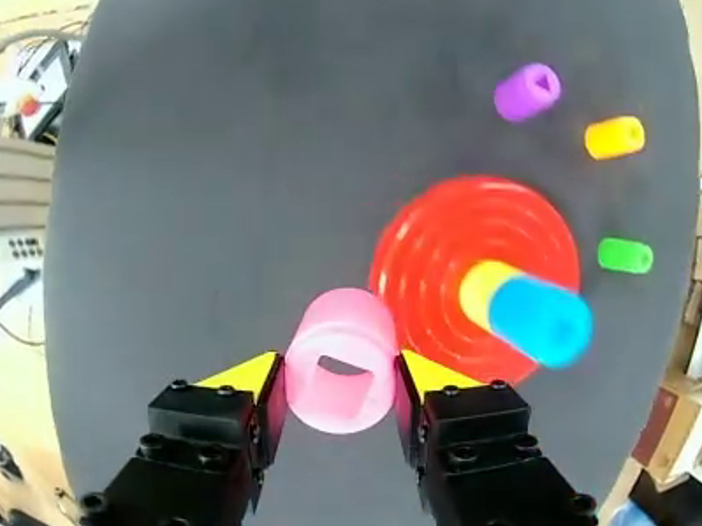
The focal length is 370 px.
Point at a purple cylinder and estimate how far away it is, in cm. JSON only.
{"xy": [532, 92], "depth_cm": 22.8}
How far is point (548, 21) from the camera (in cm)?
26.9
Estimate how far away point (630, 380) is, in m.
0.279
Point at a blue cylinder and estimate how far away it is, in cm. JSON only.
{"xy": [539, 317], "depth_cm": 16.8}
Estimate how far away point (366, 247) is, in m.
0.274
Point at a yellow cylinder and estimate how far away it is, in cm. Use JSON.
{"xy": [613, 138], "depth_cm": 24.6}
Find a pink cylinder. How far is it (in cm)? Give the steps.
Location: (347, 322)
Edges: (285, 361), (393, 361)
Span in pixels = 393 - 285 = 108 px
True span ≈ 3.4 cm
Depth = focal length · true span / span in pixels = 370 · 3.4 / 108 = 11.6 cm
